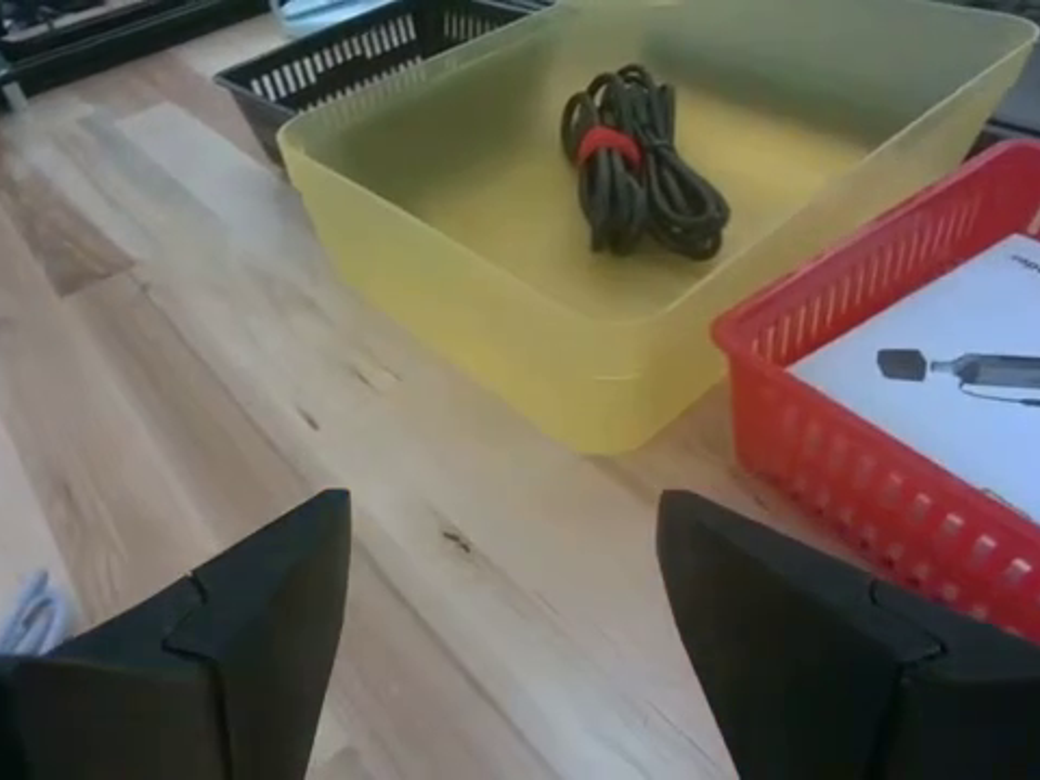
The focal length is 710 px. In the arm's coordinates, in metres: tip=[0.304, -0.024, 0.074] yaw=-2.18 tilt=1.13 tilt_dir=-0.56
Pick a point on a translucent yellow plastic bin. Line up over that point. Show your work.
Translucent yellow plastic bin: pixel (839, 89)
Spot straight below the gripper: (521, 730)
Offset right in the image ≈ 0.174 m
Offset up in the image ≈ 0.276 m
Image right, in the arm's axes = (cos(yaw), sin(yaw)) = (cos(-2.18), sin(-2.18)) = (-0.572, -0.820)
Image up, in the arm's axes = (-sin(yaw), cos(yaw)) = (0.820, -0.572)
Move = offset right × image right + offset up × image up = 0.174 × (-0.572, -0.820) + 0.276 × (0.820, -0.572) = (0.127, -0.301) m
Target = tip + move = (0.304, -0.024) + (0.127, -0.301) = (0.431, -0.325) m
Length of the move = √(0.127² + (-0.301)²) = 0.327 m
Lined up before moving (within 0.02 m)? 0.327 ≥ 0.02, so no
